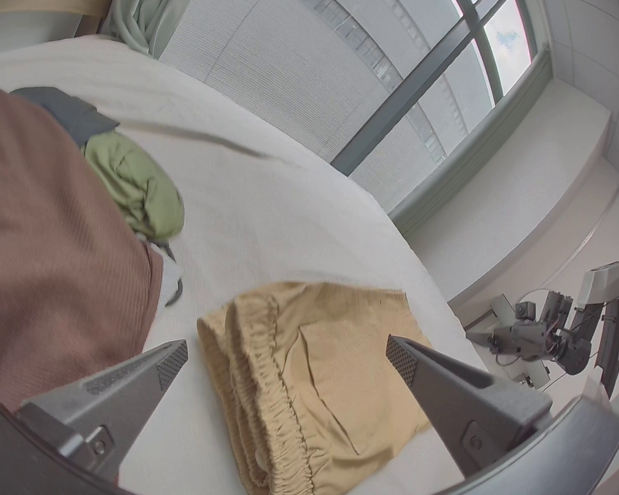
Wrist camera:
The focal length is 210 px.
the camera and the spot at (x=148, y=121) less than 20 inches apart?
yes
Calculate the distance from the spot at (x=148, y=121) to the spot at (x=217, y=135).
6.2 inches
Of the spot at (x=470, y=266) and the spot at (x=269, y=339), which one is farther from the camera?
the spot at (x=470, y=266)
